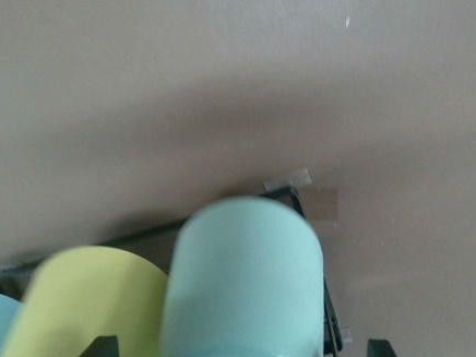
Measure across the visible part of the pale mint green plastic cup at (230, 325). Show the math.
True size ≈ 6.3 cm
Edges: (162, 322), (323, 331)
Size in the image = √((323 - 162)² + (331 - 322)²) = 161 px
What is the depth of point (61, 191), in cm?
28.2
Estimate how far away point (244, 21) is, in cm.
24.9
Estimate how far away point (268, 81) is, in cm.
26.0
